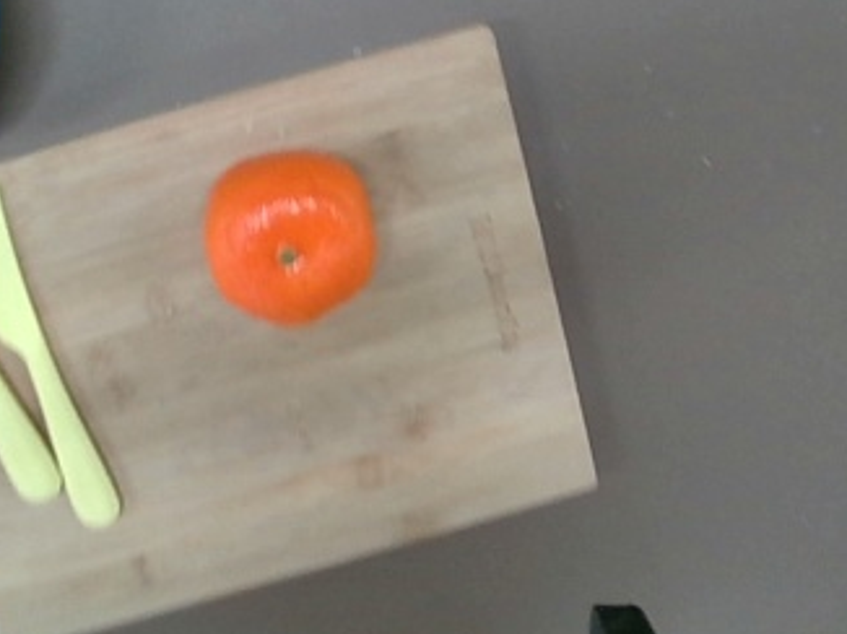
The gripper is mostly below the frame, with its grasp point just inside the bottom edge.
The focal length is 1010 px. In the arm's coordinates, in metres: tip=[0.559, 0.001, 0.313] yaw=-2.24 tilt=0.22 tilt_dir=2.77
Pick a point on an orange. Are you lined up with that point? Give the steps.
Orange: pixel (289, 216)
Where the gripper would land: (291, 224)
Offset right in the picture ≈ -0.001 m
Offset up in the picture ≈ 0.003 m
Picture right, in the arm's axes = (cos(yaw), sin(yaw)) = (cos(-2.24), sin(-2.24)) = (-0.620, -0.784)
Picture up, in the arm's axes = (-sin(yaw), cos(yaw)) = (0.784, -0.620)
Move = offset right × picture right + offset up × picture up = -0.001 × (-0.620, -0.784) + 0.003 × (0.784, -0.620) = (0.003, -0.001) m
Goal = tip + move = (0.559, 0.001) + (0.003, -0.001) = (0.562, 0.000) m
Distance to move = √(0.003² + (-0.001)²) = 0.003 m
Lined up (within 0.02 m)? 0.003 < 0.02, so yes
